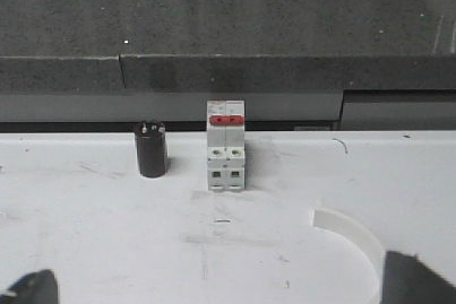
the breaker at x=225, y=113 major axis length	8.5 cm.
